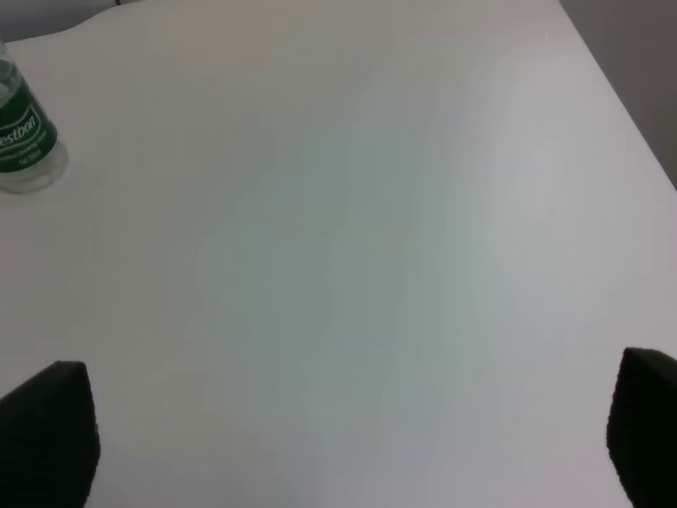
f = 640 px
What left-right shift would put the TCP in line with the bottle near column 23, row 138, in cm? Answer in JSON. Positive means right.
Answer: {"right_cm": -17.8}
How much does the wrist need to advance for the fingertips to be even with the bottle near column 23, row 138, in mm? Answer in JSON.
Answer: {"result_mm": 282}
